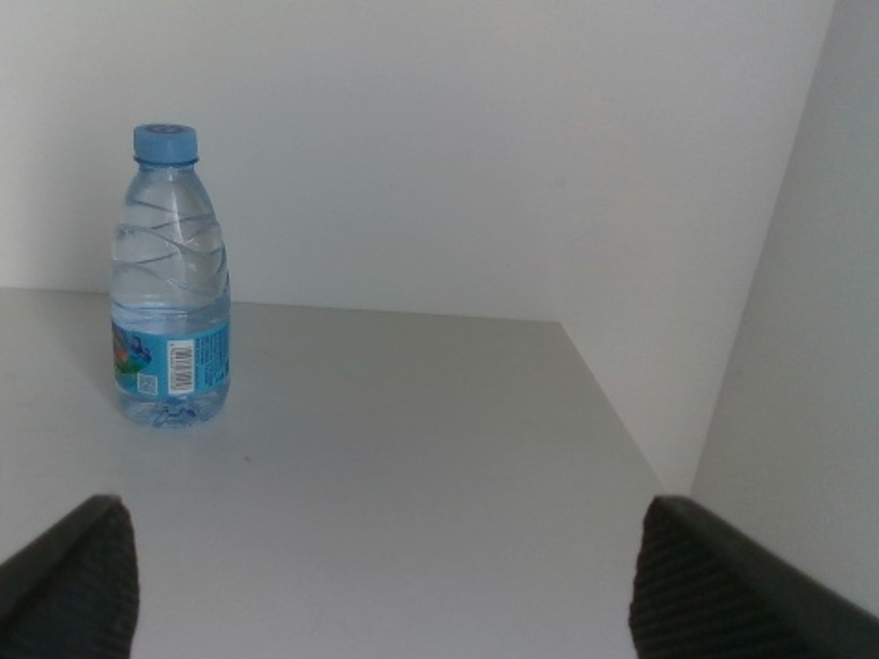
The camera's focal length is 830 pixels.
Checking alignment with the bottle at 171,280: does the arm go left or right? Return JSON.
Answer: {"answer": "left"}
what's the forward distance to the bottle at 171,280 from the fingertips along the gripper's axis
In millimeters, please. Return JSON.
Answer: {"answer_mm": 339}
